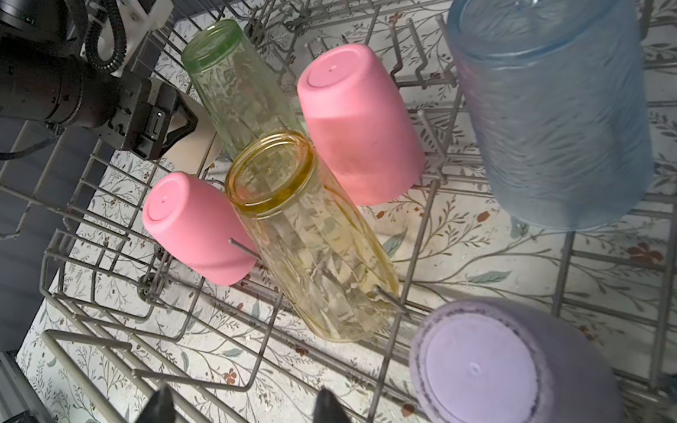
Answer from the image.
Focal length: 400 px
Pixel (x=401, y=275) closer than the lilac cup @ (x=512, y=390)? no
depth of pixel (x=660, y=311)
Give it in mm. 258 mm
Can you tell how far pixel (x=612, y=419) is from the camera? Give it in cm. 22.8 cm
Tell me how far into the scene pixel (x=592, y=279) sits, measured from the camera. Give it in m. 0.311 m
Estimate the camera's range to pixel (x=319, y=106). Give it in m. 0.285 m
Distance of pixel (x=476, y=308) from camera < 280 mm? yes
